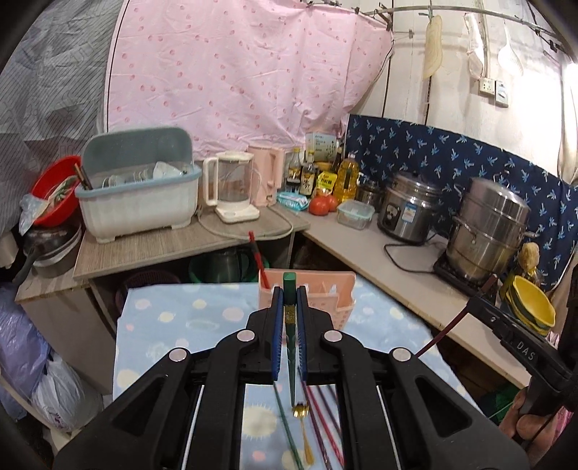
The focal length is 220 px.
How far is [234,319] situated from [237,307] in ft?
0.13

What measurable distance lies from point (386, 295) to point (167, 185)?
702 mm

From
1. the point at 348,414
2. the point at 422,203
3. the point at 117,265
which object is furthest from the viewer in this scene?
the point at 422,203

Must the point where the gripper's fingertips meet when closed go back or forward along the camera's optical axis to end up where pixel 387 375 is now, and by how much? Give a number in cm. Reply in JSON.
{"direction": "back", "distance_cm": 7.0}

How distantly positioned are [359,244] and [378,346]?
0.43 meters

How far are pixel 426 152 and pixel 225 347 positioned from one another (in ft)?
3.81

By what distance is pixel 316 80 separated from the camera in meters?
0.96

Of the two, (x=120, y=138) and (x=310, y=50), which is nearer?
(x=120, y=138)

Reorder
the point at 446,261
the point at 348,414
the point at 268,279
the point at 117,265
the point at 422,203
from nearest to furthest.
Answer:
the point at 348,414 → the point at 268,279 → the point at 117,265 → the point at 446,261 → the point at 422,203

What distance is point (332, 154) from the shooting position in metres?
1.26

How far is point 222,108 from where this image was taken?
772 millimetres

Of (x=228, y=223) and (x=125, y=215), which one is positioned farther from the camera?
(x=228, y=223)

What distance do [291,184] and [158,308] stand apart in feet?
2.80

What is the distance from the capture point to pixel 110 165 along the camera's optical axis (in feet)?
1.88

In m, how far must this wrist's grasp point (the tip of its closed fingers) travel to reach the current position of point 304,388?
0.31

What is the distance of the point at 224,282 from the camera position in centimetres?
85.0

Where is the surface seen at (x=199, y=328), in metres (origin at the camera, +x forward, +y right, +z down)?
(0.415, -0.190, 0.197)

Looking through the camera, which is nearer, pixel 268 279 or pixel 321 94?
pixel 268 279

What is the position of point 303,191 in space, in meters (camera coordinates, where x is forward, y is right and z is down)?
(1.128, 0.074, -0.221)

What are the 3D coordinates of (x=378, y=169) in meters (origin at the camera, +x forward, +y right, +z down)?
(1.172, 0.512, -0.379)

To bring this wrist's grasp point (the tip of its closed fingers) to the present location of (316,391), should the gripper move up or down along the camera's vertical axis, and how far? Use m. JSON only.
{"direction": "down", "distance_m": 0.245}

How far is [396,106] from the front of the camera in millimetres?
1031

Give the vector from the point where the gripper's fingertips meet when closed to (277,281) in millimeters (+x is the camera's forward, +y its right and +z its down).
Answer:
(279, -23, 52)

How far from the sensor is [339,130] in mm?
1252

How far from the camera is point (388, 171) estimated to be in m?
1.12

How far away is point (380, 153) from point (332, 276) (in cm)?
98.0

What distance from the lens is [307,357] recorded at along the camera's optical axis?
0.07 m
